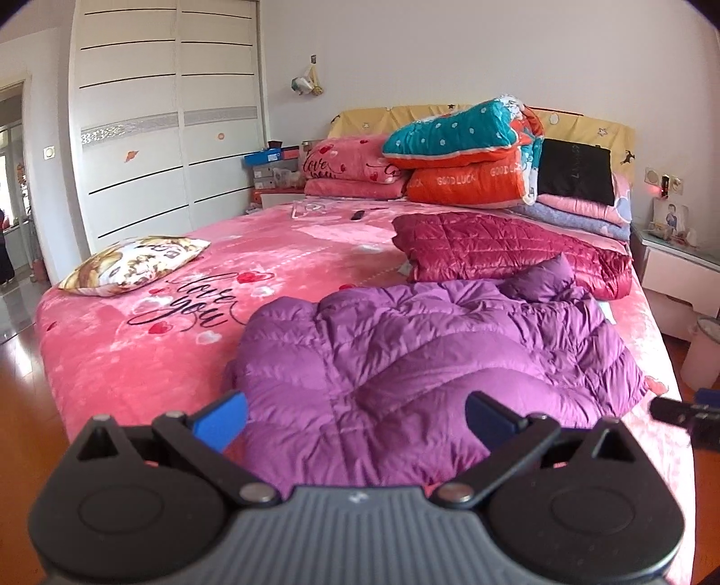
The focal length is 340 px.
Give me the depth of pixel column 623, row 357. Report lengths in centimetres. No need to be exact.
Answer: 34 cm
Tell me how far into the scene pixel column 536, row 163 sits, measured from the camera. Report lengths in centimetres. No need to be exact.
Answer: 120 cm
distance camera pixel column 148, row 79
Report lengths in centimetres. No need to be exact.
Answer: 145 cm
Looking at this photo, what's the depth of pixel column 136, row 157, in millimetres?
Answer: 1621 mm
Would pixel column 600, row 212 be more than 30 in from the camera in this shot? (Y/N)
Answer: Y
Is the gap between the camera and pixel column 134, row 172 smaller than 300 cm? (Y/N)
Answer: Y
